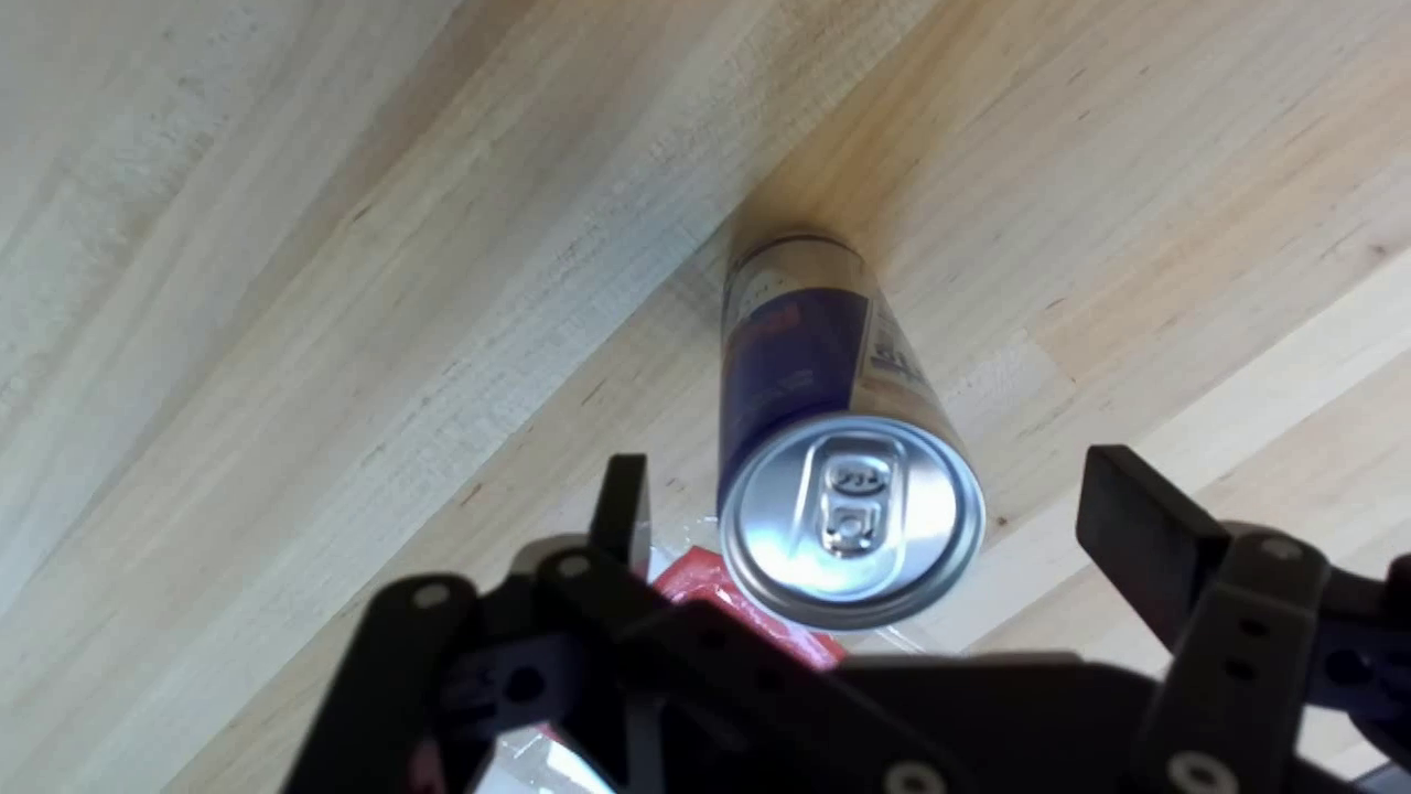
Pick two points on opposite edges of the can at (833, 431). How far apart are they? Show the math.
True size ≈ 4.9 cm
Endpoints: (717, 490), (928, 384)
Apparent size = √((928 − 717)² + (490 − 384)²) = 236 px
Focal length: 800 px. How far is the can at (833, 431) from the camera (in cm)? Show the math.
Distance = focal length × true size ÷ apparent size = 800 × 4.9 ÷ 236 = 16.6 cm
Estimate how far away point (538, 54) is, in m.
0.245
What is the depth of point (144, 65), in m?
0.249
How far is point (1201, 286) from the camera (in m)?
0.272
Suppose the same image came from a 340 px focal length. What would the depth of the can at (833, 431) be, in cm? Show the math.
Distance = focal length × true size ÷ apparent size = 340 × 4.9 ÷ 236 = 7.1 cm
